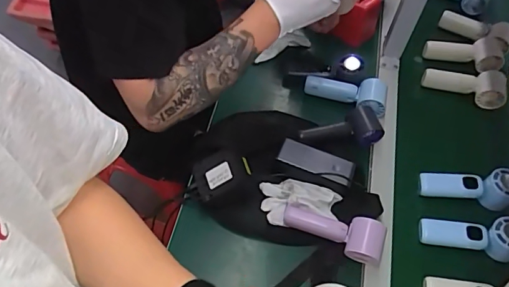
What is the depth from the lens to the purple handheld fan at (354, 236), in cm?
65.5
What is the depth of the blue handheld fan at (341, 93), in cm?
81.7
